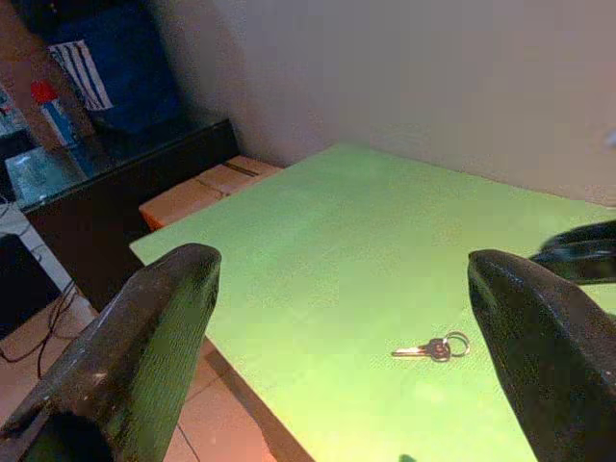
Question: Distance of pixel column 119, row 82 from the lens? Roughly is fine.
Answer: 101 centimetres

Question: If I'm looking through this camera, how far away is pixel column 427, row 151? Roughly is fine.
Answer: 64 centimetres

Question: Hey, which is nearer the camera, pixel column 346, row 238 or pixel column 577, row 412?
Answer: Pixel column 577, row 412

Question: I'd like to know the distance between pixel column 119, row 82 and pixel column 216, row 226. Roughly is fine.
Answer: 67 centimetres

